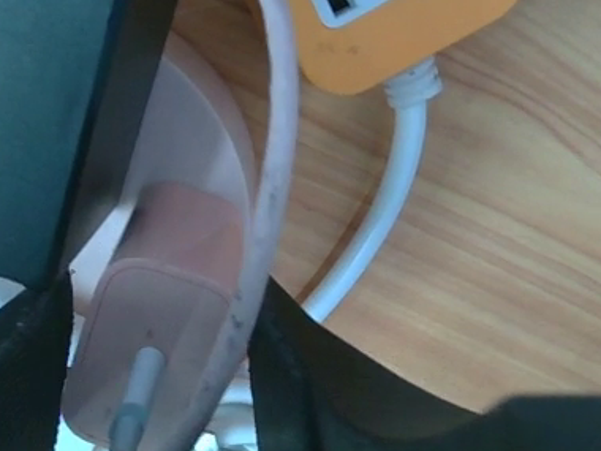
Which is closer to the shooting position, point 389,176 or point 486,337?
point 389,176

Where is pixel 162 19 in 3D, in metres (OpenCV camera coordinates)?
(-0.026, -0.038, 0.123)

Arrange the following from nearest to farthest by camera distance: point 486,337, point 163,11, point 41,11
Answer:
1. point 41,11
2. point 163,11
3. point 486,337

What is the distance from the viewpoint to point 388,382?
0.086 meters

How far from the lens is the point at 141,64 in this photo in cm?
12.0

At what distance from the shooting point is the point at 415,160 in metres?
0.171

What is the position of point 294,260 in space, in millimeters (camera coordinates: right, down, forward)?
(-2, 10, 195)

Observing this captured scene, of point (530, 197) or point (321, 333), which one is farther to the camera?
point (530, 197)

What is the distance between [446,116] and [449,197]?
2.2cm

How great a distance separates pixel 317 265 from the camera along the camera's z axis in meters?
0.196

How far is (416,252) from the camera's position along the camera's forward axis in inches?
7.68

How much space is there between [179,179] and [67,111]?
2.15 inches

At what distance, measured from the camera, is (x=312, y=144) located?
0.600 ft

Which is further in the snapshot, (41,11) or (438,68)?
(438,68)

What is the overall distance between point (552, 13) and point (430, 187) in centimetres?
5.1

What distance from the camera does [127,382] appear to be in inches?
4.81

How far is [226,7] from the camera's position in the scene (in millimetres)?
168

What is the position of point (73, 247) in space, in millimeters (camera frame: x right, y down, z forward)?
(-42, 4, 121)

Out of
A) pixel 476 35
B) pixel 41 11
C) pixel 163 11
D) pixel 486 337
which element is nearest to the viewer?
pixel 41 11

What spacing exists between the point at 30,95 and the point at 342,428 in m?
0.071

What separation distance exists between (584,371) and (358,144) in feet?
0.306

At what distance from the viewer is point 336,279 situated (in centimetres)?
19.0
